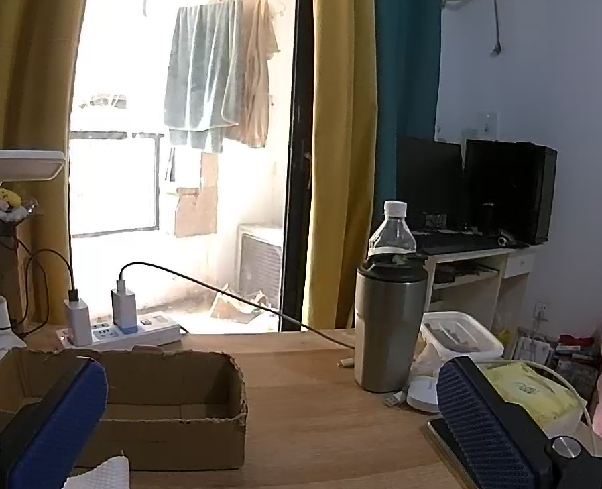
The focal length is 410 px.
Relative to the camera, is the wooden table at 344,472 farther off than point 375,123? (yes/no)
=> No.
Relative to the camera, is point 152,453 farther off than point 228,204? (yes/no)
=> No.
Relative to the camera, is point 363,249 farther off than point 297,376? (yes/no)
=> Yes.
Relative to the camera, is point 252,9 farther off than point 446,292? (yes/no)
=> Yes.
Kindly provide the distance between point 375,123 and the wooden table at 344,472. [metres] No need to be exact. Leave out the unit.
=> 1.0
How far is it from point 228,204 over to point 297,376, in metres? No need to be exact. Leave out the unit.
=> 1.5
